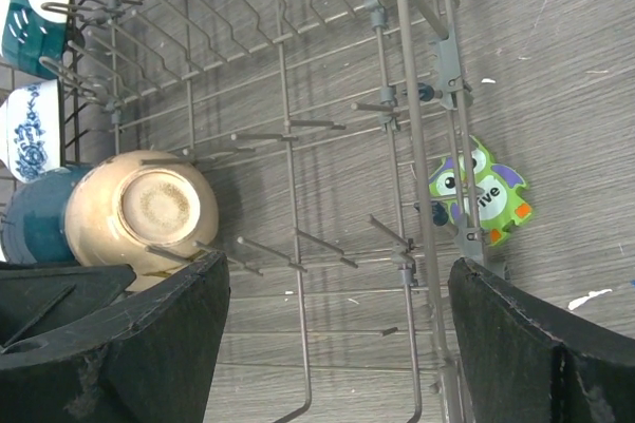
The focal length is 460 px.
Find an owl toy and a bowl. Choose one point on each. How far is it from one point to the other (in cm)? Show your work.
Owl toy: pixel (503, 210), depth ≈ 29.7 cm
Bowl: pixel (143, 200), depth ≈ 33.1 cm
Gap in the image plane ≈ 25.0 cm
Depth gap = 33.1 - 29.7 = 3.4 cm
Distance = sqrt(gap in the image plane^2 + depth gap^2) = sqrt(25.0^2 + 3.4^2) = 25.2 cm
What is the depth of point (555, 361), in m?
0.076
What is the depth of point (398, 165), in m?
0.354
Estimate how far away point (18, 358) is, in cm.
6.7
